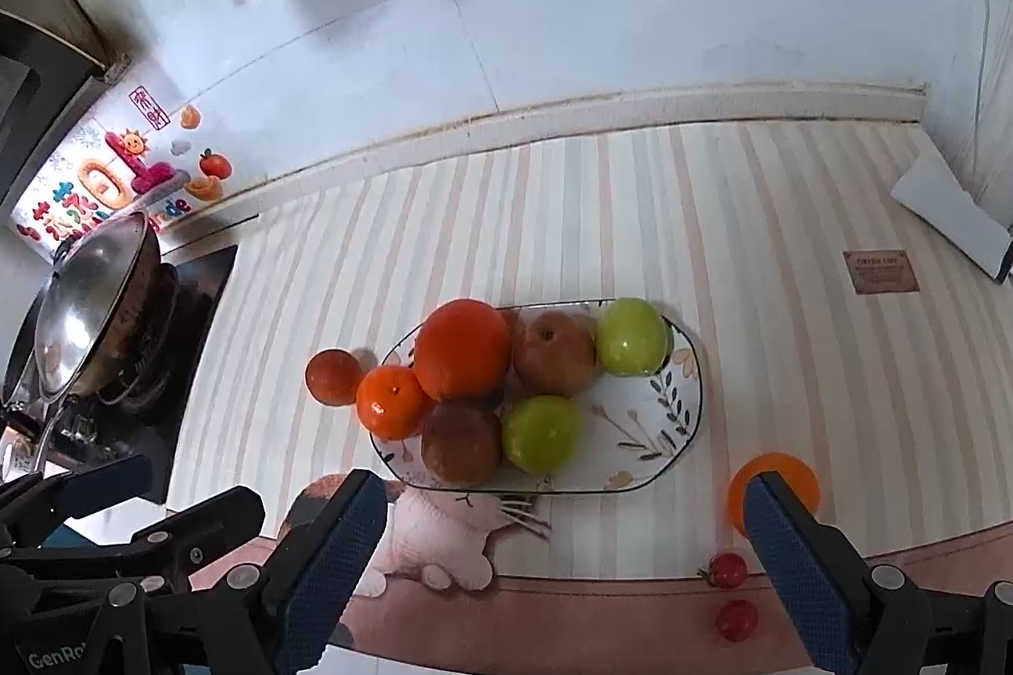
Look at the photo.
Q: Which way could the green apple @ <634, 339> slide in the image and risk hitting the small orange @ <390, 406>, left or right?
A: left
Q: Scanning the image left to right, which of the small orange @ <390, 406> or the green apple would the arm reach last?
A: the green apple
